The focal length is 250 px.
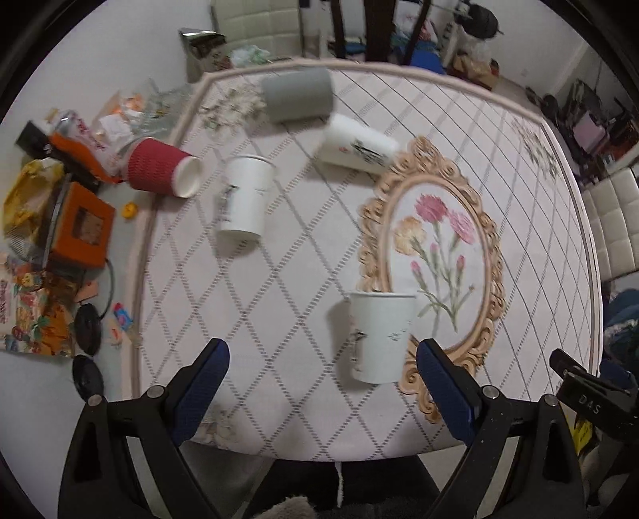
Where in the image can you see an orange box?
(82,228)

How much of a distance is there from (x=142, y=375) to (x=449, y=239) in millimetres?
469

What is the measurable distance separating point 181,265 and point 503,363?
463 mm

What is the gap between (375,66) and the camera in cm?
37.5

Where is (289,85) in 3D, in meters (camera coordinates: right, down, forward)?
(-0.045, -0.259, 0.270)

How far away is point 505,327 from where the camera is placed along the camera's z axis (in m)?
0.264

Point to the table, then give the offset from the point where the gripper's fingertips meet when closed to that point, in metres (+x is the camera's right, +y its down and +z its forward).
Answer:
(280, 280), offset (-0.048, -0.024, 0.154)

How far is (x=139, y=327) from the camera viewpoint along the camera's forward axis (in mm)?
273

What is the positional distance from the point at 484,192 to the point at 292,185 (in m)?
0.294

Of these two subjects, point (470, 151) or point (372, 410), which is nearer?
point (372, 410)

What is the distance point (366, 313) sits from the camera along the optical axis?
0.218 meters

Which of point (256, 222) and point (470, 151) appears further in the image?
point (470, 151)

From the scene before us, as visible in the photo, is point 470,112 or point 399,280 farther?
point 470,112

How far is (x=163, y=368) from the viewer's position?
0.856 feet

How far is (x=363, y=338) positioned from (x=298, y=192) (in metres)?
0.201

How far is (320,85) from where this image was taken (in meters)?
0.270

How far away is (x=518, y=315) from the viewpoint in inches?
10.52

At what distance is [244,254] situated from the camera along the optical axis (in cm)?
29.3

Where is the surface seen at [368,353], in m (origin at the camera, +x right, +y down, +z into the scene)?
(0.043, 0.078, 0.217)
